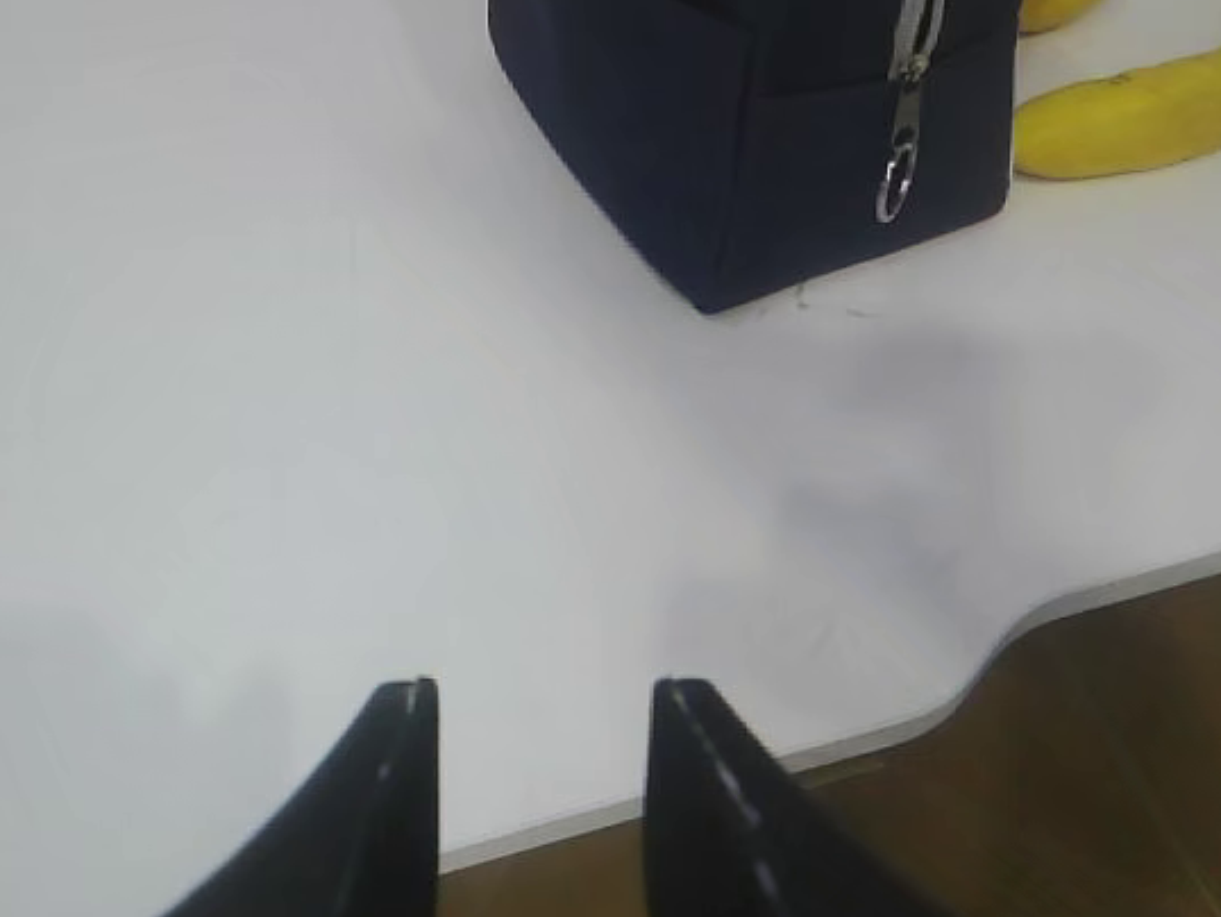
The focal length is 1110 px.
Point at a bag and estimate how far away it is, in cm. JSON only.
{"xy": [759, 107], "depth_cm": 35.2}
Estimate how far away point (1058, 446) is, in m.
0.378
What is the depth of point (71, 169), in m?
0.527
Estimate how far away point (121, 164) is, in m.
0.526
